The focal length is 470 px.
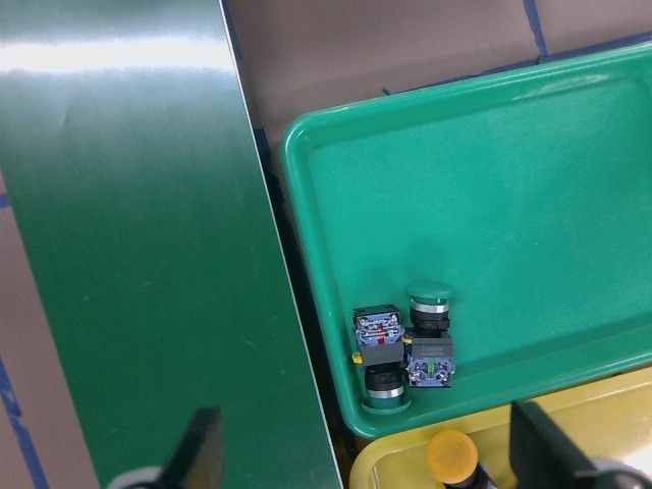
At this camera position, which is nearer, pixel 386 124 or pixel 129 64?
pixel 129 64

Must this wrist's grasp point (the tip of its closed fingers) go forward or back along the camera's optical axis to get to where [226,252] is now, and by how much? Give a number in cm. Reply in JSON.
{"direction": "forward", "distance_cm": 13.5}

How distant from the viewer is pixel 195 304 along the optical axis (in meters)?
0.296

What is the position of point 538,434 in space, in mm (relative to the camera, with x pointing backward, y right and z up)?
(-124, 55, -50)

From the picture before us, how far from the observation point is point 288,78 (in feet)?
1.182

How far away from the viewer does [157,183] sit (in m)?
0.287

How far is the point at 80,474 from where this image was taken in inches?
14.39

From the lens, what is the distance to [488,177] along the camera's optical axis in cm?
37.9

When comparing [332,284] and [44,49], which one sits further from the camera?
[332,284]

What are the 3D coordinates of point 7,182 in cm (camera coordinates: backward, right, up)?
(-27.9, -18.9, 3.7)

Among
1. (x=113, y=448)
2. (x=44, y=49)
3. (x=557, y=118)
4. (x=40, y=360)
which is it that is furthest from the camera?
(x=557, y=118)

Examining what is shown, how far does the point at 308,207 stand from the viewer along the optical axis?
1.144ft

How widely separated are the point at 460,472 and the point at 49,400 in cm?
31.0

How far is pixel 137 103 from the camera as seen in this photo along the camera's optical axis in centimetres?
28.3

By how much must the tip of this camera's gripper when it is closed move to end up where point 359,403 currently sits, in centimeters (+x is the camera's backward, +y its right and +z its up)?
(-20.9, 1.2, -6.6)

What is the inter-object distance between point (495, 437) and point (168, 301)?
292 millimetres

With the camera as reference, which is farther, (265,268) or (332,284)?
(332,284)

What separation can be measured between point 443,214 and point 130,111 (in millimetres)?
238

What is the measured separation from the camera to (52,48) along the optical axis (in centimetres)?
27.5

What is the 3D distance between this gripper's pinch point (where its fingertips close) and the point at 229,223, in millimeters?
167

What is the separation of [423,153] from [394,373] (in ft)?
0.564

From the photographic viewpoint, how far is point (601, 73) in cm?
37.6

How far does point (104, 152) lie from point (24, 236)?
0.069 m

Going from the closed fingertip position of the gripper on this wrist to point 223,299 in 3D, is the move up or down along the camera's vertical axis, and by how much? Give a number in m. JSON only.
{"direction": "up", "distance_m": 0.024}

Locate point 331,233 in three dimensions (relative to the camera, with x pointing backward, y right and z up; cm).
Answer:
(-37.2, 0.3, 0.9)

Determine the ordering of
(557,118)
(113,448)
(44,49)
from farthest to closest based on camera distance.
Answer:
(557,118) → (113,448) → (44,49)

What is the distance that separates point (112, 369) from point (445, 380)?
0.784ft
